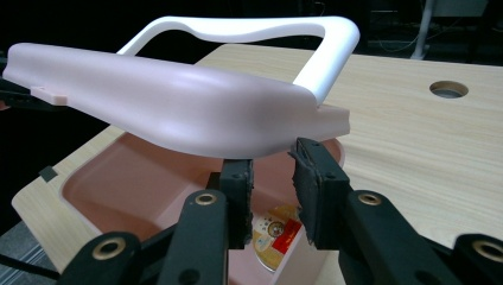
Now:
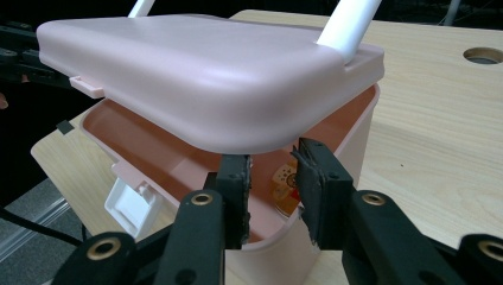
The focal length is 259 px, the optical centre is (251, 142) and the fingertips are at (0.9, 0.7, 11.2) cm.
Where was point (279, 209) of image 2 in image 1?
[262, 261]
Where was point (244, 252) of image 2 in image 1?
out of view
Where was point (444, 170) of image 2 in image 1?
[417, 209]
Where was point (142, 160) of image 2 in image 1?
[124, 214]
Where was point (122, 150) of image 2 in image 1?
[102, 210]
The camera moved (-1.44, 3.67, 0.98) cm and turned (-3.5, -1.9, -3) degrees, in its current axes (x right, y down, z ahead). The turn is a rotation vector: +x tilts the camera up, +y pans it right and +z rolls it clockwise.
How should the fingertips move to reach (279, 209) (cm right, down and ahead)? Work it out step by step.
Match in image 1: (262, 261)
Lens distortion: small
With the camera's turn undone = (262, 261) rotated by (3.5, 1.9, 3) degrees = (265, 243)
Parallax in y = 243 - 209 = 34 px
Pixels from centre = 243 - 142 = 101 px
Depth = (focal length * move down - pixels from centre * move ahead) / parallax = (259 * 3.67 - 101 * 0.98) / 34 = (950.53 - 98.98) / 34 = 851.55 / 34 = 25.0 cm
Right of the camera = (x - centre x) * depth / focal length = (279 - 251) * 25.0 / 259 = 2.7 cm
Down from the camera = (y - centre y) * depth / focal length = (209 - 142) * 25.0 / 259 = 6.5 cm
Offset = (right, down, depth) - fingertips = (2.7, 6.5, 25.0) - (0.9, 0.7, 11.2) = (1.8, 5.8, 13.8) cm
Between the fingers? no
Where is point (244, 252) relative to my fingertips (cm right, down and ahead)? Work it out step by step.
Match in image 1: out of view, so can't triangulate
Depth: about 10.5 cm
Right of the camera = (x - centre x) * depth / focal length = (244 - 251) * 10.5 / 259 = -0.3 cm
Down from the camera = (y - centre y) * depth / focal length = (252 - 142) * 10.5 / 259 = 4.5 cm
Offset = (right, down, depth) - fingertips = (-0.3, 4.5, 10.5) - (0.9, 0.7, 11.2) = (-1.2, 3.8, -0.7) cm
Between the fingers? no
